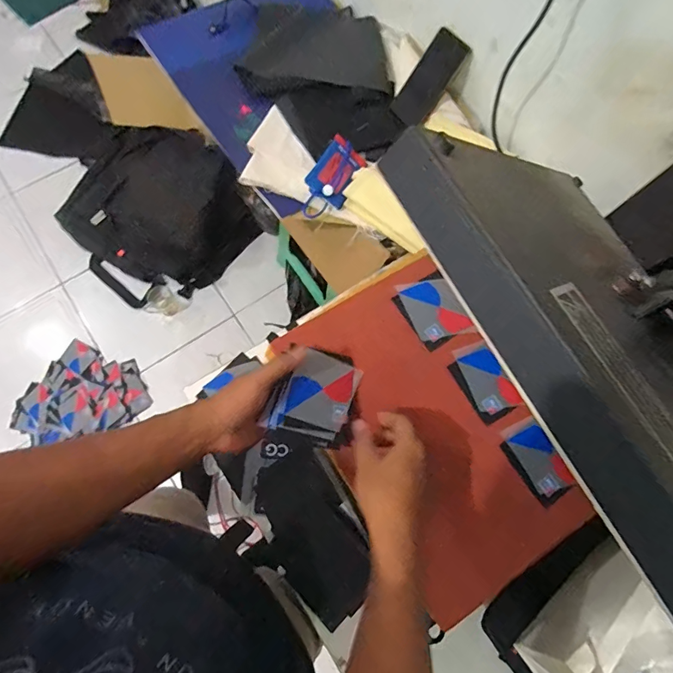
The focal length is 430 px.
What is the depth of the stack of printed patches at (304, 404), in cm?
51.1
